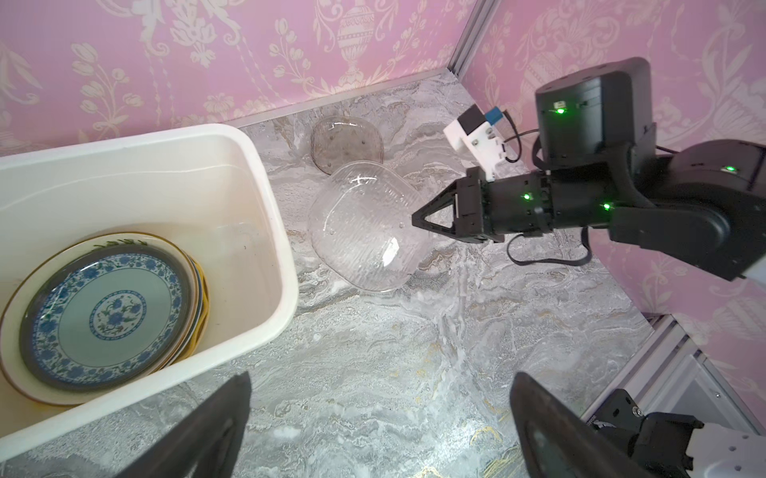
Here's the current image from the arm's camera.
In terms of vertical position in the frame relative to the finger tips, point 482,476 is further down.
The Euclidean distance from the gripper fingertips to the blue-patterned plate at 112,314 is 38.6 cm.
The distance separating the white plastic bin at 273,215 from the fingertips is 21.7 cm.
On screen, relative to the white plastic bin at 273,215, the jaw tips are lower.
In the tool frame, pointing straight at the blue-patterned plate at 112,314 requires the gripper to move down.
